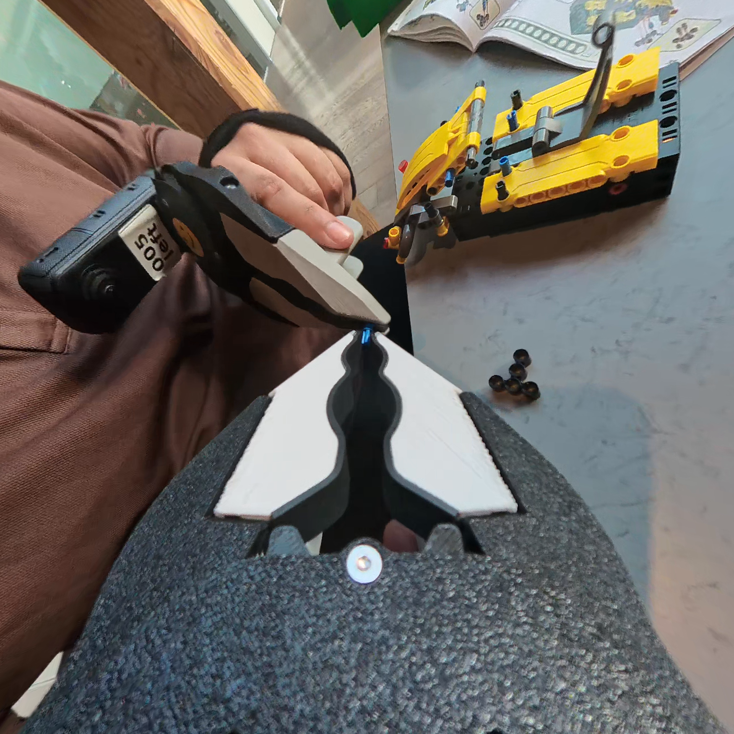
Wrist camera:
The distance from the open instruction booklet at (556, 23) to the grey table at (595, 317) is 230 mm.
A string stretched from pixel (496, 517) to pixel (183, 202) would measure 202 mm.
Taking depth into account, pixel (251, 182) and pixel (687, 370) are 223 mm apart.
Of the open instruction booklet at (556, 23) and the grey table at (595, 317), the camera is farther from the open instruction booklet.
The real-world distance between pixel (559, 403) and pixel (710, 733) is approximately 121 mm.
Relative to the camera, pixel (183, 202) sits at a depth of 166 mm.
The distance from the camera to pixel (251, 182) is 169 mm.
Of pixel (496, 517) and pixel (687, 370), the lower depth value goes to pixel (496, 517).
